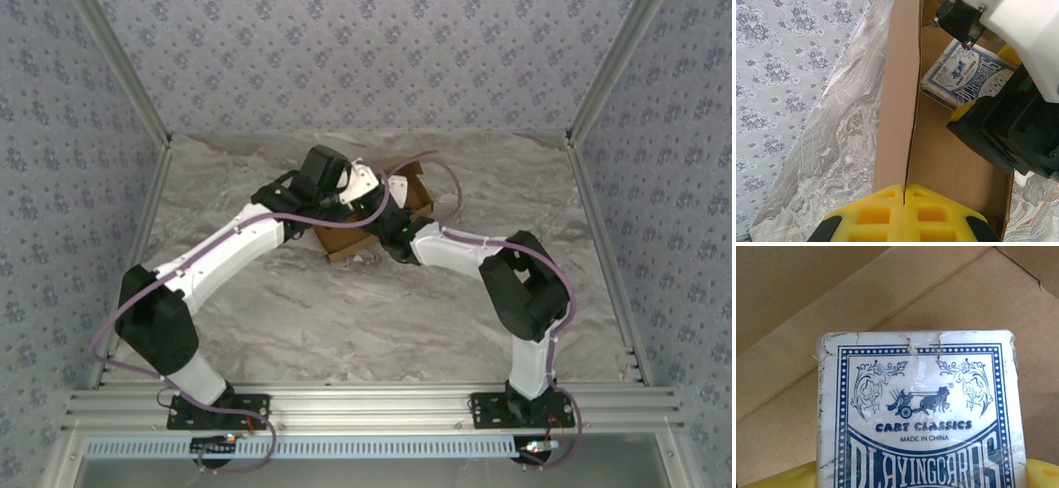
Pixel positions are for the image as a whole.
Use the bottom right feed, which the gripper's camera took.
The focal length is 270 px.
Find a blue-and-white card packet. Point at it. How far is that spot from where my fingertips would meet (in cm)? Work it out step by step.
Where the fingertips would meet: at (923, 475), depth ≈ 9.3 cm
Blue-and-white card packet: at (919, 442), depth ≈ 7.8 cm
Forward = object depth - fingertip depth = 7.8 - 9.3 = -1.5 cm
Right of the fingertips ≈ -0.1 cm
Down from the fingertips ≈ -1.5 cm
Distance = sqrt(forward^2 + right^2 + down^2) = sqrt((-1.5)^2 + (-0.1)^2 + (-1.5)^2) = 2.1 cm
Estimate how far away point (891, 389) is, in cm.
8.2
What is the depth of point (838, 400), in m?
0.08
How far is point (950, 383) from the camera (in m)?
0.08
